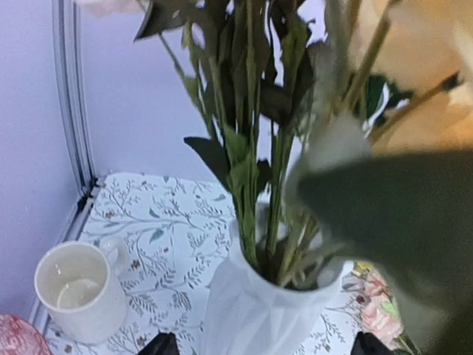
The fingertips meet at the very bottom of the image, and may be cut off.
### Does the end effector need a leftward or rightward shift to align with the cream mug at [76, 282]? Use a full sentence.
To reach the cream mug at [76, 282], the hand has to go left.

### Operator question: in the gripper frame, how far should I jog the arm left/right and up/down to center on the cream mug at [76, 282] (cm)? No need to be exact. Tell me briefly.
It's 24 centimeters left and 14 centimeters down.

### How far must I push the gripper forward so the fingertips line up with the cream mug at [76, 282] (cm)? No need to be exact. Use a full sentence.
The remaining forward travel before the fingers are even with the cream mug at [76, 282] is 17 centimeters.

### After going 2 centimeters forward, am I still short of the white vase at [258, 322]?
Yes.

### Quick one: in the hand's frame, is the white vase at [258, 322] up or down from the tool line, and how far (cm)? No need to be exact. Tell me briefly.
It's 4 centimeters down.

